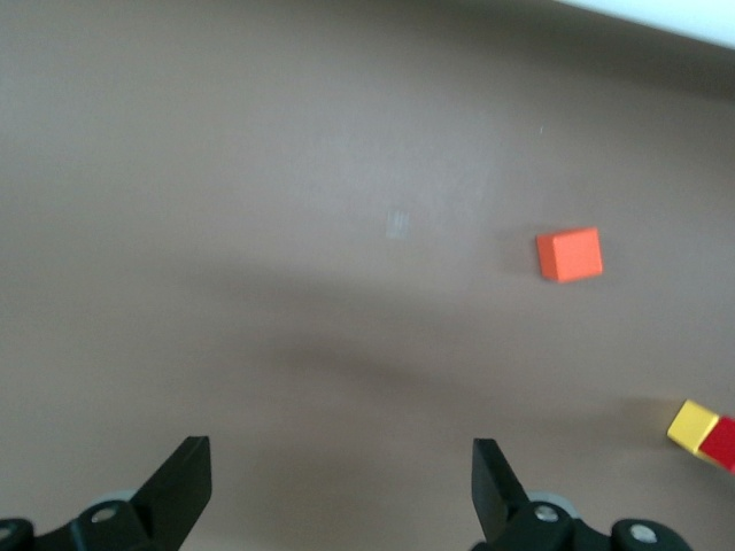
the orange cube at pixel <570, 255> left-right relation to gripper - right
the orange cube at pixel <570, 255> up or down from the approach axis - up
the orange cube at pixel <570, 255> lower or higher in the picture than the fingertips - higher
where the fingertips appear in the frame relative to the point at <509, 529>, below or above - above
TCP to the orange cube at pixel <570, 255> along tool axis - 0.321 m
